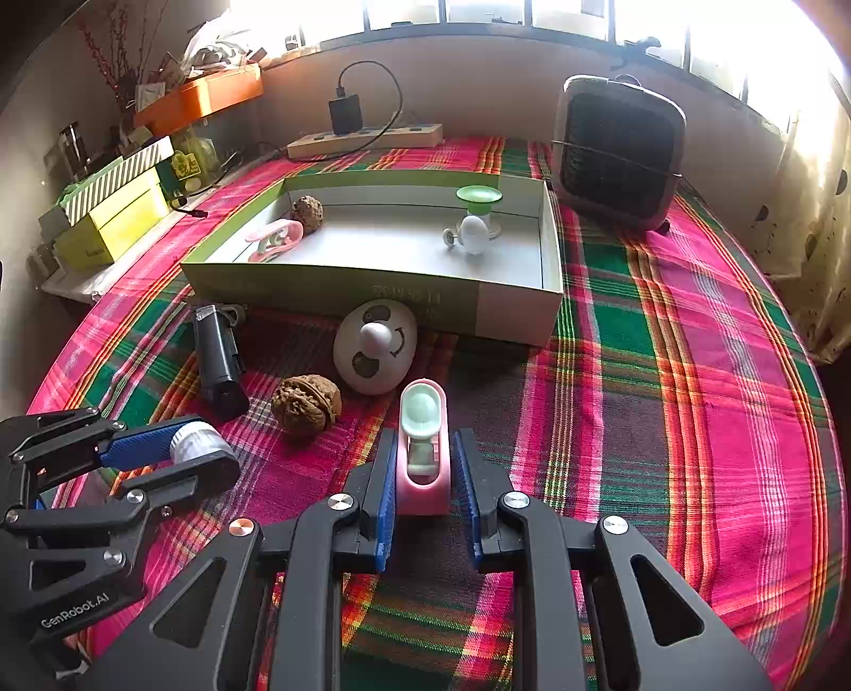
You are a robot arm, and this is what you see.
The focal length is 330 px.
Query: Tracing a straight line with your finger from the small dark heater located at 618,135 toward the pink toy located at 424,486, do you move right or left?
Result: Left.
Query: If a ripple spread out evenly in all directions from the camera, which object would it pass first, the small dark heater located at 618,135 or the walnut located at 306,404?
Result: The walnut.
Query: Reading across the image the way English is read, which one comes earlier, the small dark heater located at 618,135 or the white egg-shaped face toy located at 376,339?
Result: The white egg-shaped face toy.
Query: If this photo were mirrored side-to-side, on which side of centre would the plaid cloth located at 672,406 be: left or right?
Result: Left.
